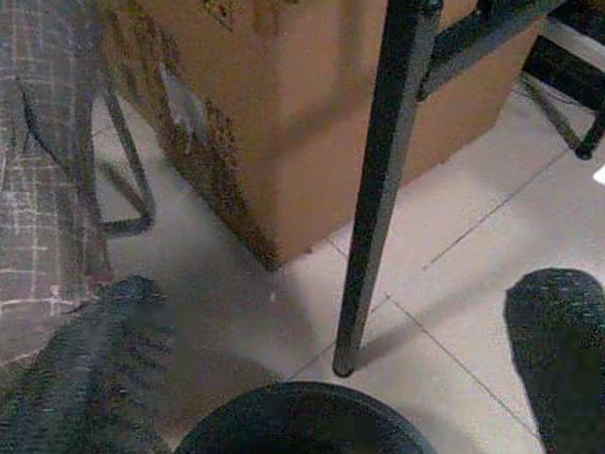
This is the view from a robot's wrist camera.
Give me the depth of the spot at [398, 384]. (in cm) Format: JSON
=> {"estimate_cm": 72}
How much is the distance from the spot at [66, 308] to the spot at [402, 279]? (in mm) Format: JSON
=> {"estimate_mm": 554}
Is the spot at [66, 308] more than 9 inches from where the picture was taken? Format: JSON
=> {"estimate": true}
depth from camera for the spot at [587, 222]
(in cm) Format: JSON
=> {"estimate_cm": 87}
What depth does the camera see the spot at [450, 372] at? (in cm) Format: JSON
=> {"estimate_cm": 73}
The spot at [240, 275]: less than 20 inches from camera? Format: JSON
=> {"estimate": false}
